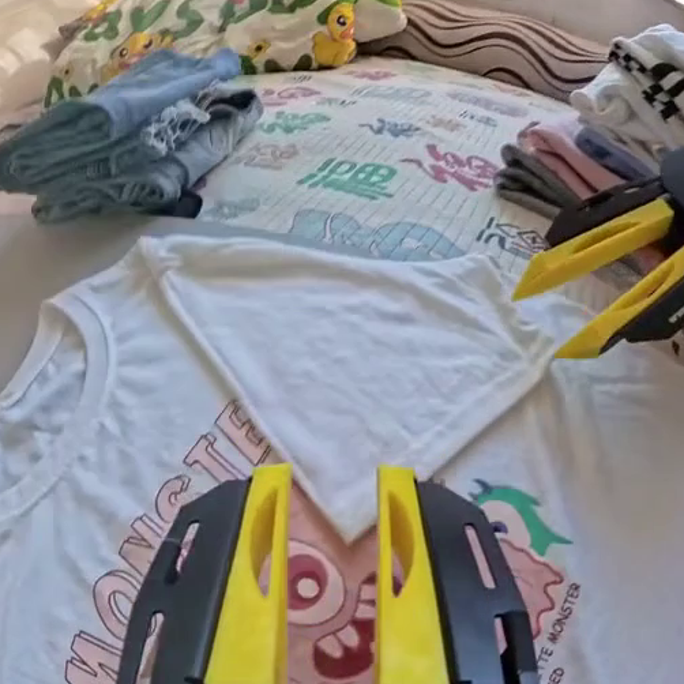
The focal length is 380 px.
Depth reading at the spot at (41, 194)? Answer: Estimated at 19.4 inches.
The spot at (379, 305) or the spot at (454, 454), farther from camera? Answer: The spot at (379, 305), it's more distant.
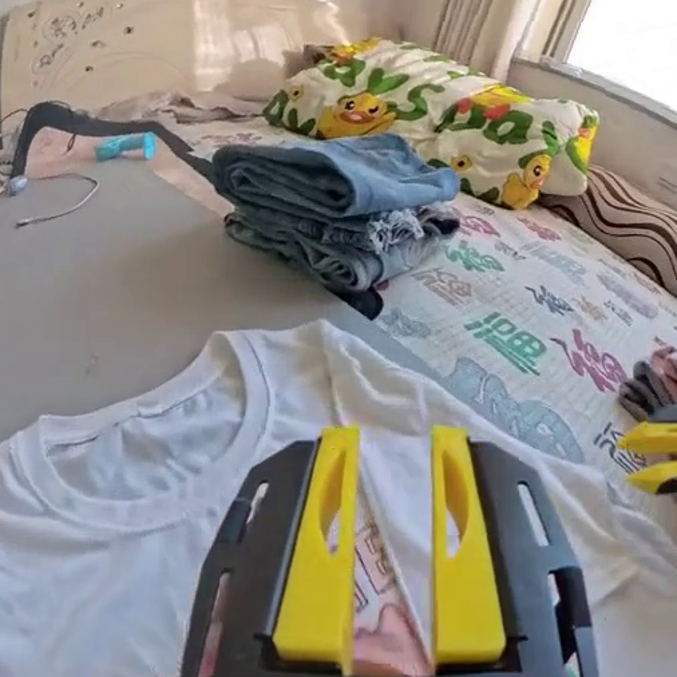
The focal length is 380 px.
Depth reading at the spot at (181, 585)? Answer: Estimated at 8.9 inches.
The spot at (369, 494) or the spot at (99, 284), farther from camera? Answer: The spot at (99, 284), it's more distant.
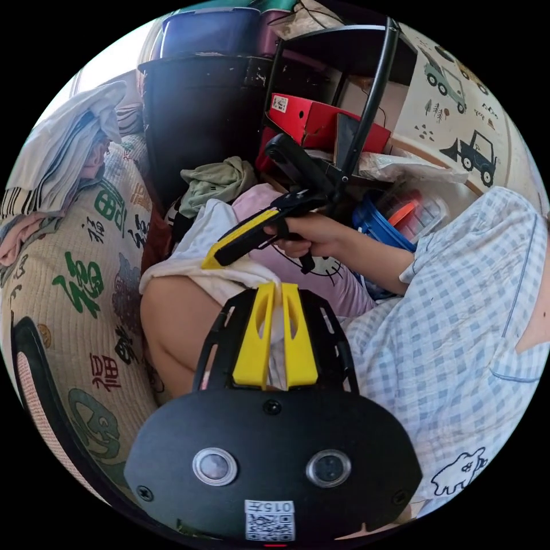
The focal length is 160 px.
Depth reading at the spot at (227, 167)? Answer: Estimated at 27.0 inches.
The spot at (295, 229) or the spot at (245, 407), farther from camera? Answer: The spot at (295, 229), it's more distant.
